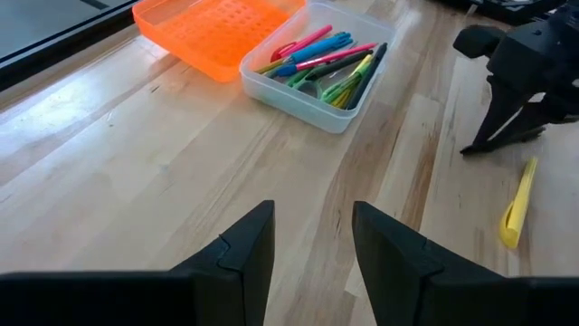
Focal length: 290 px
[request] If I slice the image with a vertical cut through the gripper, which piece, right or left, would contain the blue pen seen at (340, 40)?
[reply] right
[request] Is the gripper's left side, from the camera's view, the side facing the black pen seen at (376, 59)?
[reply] no
